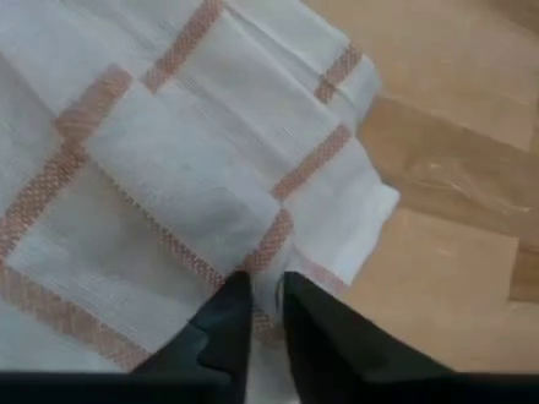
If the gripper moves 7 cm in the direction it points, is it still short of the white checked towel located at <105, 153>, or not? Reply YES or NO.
NO

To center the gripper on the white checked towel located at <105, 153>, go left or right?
left

